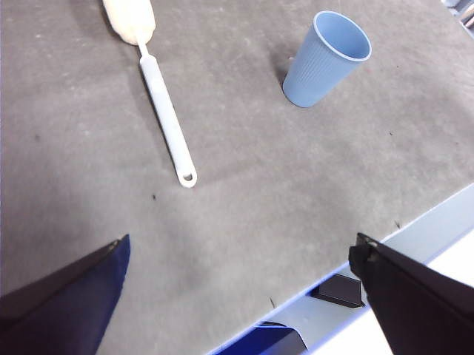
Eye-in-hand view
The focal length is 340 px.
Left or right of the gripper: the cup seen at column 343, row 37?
right
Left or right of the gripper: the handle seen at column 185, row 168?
left
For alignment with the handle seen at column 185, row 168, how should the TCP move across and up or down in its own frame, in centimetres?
6 to the left, 4 down
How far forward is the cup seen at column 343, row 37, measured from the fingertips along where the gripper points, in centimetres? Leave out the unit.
37
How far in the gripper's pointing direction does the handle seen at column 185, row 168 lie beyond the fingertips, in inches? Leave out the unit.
9
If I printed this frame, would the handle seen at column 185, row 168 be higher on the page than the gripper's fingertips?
yes
